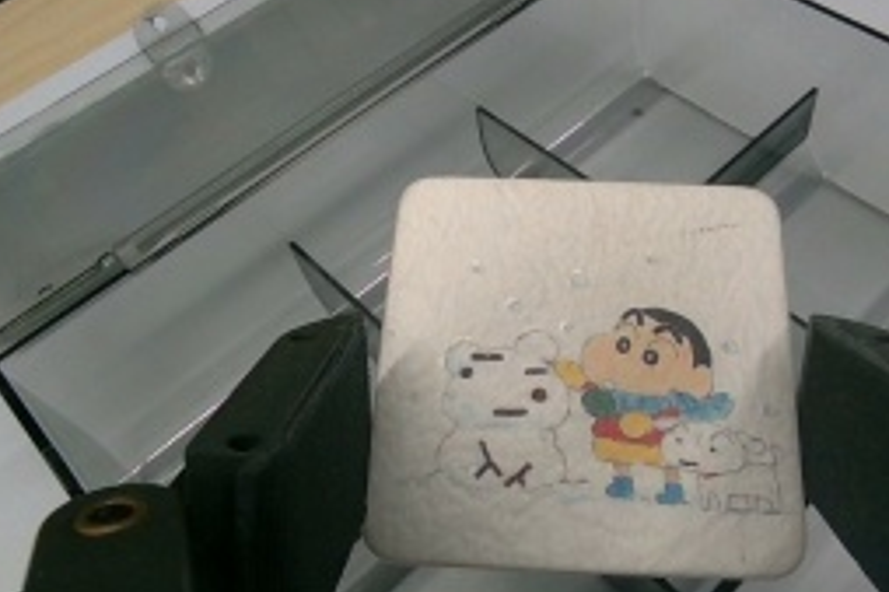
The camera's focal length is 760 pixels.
- Suppose you trimmed away the left half of the picture. Would most of the square cartoon card @ (586,450) remain?
- yes
- If the robot finishes with the square cartoon card @ (586,450) and moves on to the lid @ (82,194), is its sideways motion in the image to the right or left?
- left
- Starting a slow upward pan at the bottom of the picture, which would a viewer see before the other: the square cartoon card @ (586,450) or the lid @ (82,194)?
- the square cartoon card
- If the photo were rotated 90 degrees clockwise, which would be further left: the lid @ (82,194) or the square cartoon card @ (586,450)?
- the square cartoon card
